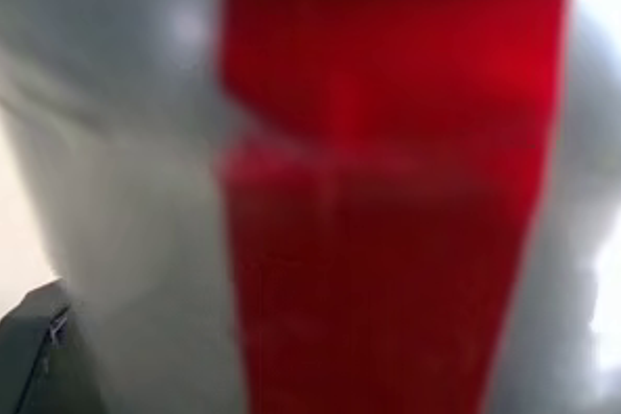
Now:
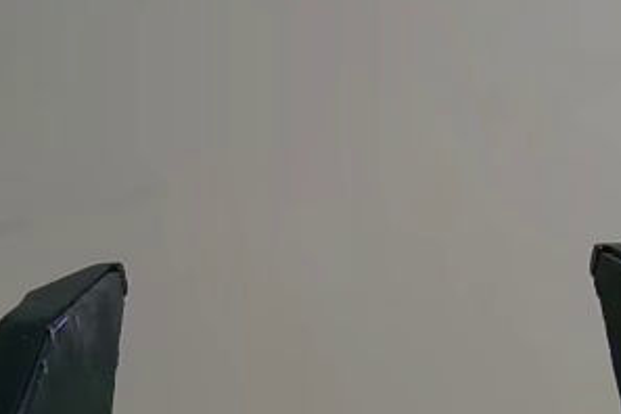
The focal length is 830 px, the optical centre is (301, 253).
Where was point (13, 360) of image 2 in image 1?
on the gripper
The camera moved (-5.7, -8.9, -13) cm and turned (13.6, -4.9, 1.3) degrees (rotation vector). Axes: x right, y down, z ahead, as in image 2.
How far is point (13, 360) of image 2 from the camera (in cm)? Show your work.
Match in image 1: it moves with the camera, so can't triangulate
Estimated depth ≈ 9.3 cm
